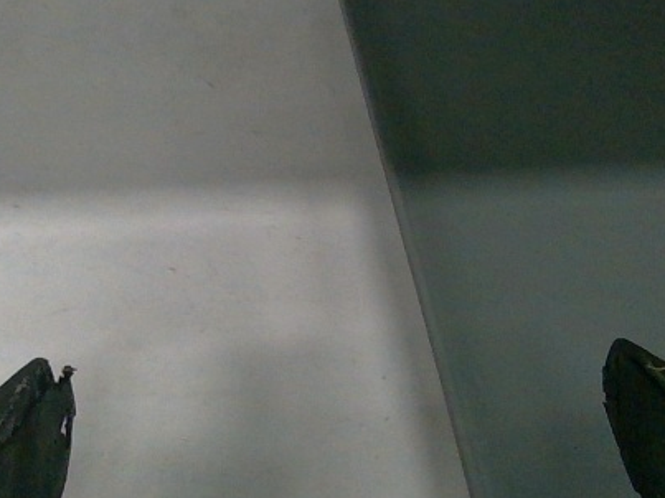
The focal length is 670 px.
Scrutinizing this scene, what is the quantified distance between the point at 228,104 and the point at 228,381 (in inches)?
3.16

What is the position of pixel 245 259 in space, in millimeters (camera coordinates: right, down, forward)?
(-20, 2, 152)

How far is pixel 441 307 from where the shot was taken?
0.487 feet

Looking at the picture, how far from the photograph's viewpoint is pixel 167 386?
13.3 centimetres

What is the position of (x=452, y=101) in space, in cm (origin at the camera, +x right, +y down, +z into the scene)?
(3.3, -4.1, 18.8)

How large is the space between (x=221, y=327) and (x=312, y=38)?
0.100 metres

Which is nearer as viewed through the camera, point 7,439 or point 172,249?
point 7,439

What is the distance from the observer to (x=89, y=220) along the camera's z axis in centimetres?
15.2

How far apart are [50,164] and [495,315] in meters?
0.112

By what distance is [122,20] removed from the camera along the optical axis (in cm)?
19.2

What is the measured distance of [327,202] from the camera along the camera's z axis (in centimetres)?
16.5

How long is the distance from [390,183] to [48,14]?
0.377 ft

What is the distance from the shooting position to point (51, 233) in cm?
14.9

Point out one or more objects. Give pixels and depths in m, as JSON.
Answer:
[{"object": "shelf", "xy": [60, 144], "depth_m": 0.164}]

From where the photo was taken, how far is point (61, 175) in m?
0.158

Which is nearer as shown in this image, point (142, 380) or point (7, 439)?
point (7, 439)

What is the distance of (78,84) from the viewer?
0.577 feet
